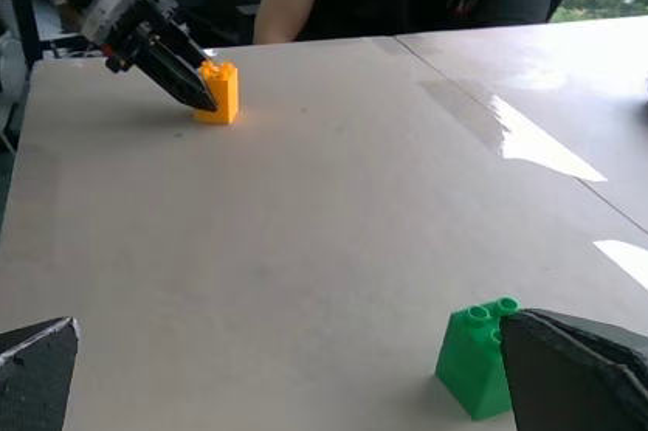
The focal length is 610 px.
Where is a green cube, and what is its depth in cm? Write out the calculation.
Position in the image: (470, 371)
Edge pixels: (471, 416), (481, 306)
Apparent size = √((481 - 471)² + (416 - 306)²) = 110 px
True size ≈ 4.5 cm
Distance = focal length × true size / apparent size = 610 × 4.5 / 110 = 25.0 cm
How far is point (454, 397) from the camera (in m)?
0.256
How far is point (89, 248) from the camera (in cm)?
35.0
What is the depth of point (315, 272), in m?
0.327
